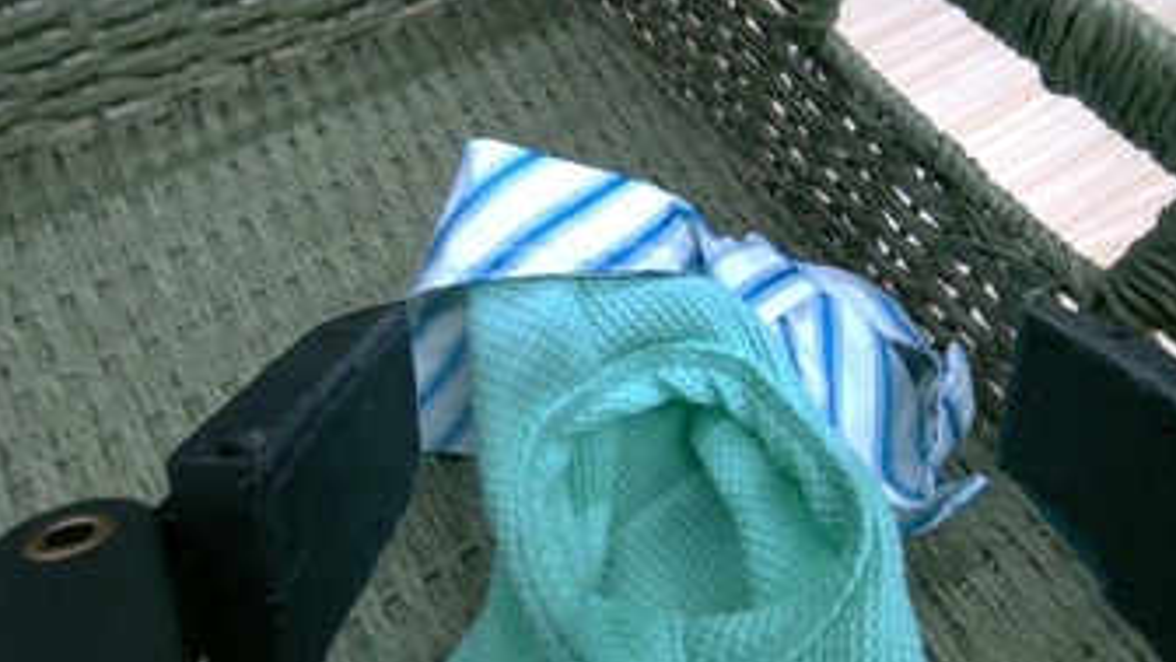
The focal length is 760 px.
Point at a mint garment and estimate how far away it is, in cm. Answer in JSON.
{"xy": [698, 586], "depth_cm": 16.5}
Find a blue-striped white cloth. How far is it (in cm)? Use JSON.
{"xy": [547, 218], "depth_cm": 15.3}
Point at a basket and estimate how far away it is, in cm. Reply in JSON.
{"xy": [215, 54], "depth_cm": 25.6}
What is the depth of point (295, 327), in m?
0.22
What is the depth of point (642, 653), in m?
0.14
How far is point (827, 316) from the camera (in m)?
0.18
